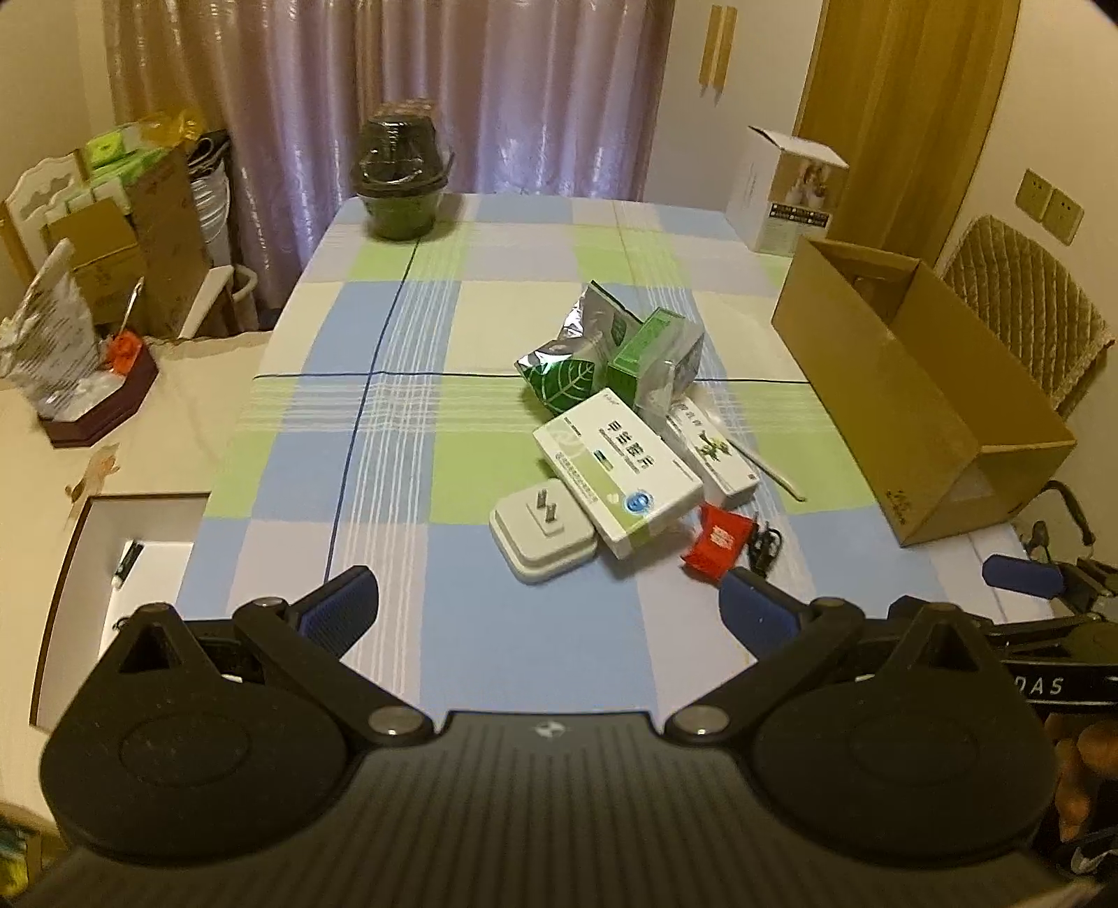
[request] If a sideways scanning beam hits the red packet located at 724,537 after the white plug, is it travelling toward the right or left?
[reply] Right.
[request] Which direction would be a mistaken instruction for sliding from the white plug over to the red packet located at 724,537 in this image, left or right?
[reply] Left.
